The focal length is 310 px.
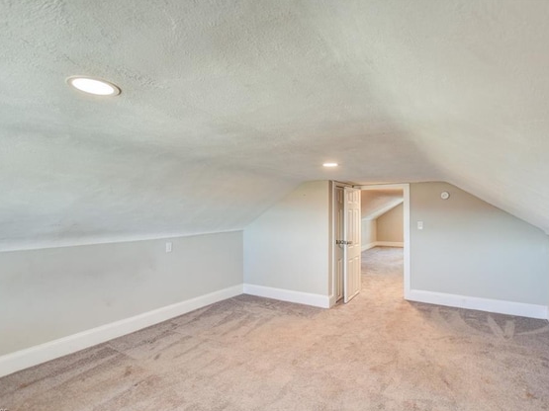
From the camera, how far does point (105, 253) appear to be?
335 centimetres

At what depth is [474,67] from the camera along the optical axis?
784 millimetres

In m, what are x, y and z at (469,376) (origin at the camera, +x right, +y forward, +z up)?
(1.58, 2.42, -1.39)

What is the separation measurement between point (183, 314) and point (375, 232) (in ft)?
26.7

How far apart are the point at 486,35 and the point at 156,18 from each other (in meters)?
0.75

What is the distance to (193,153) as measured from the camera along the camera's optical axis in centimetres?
240

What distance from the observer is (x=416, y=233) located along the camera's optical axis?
14.4 ft

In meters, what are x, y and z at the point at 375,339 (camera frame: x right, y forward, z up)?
(1.06, 3.18, -1.40)

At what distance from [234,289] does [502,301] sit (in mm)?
3676

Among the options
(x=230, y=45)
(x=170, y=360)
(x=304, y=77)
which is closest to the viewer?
(x=230, y=45)

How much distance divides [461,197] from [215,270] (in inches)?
142

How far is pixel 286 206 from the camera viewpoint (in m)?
4.60

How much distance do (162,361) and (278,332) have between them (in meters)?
1.20

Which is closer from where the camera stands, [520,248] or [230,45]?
[230,45]

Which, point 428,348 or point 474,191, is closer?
point 428,348

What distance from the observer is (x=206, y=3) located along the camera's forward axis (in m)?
0.71

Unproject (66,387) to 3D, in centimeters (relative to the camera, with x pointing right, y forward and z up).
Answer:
(-158, 245, -140)

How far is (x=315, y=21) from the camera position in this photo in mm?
749

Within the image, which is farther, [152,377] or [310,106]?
[152,377]

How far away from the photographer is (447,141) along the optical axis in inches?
65.6

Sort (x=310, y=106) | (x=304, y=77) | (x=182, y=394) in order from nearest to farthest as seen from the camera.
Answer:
(x=304, y=77), (x=310, y=106), (x=182, y=394)

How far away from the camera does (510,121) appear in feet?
3.48

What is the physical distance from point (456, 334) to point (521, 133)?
2866mm
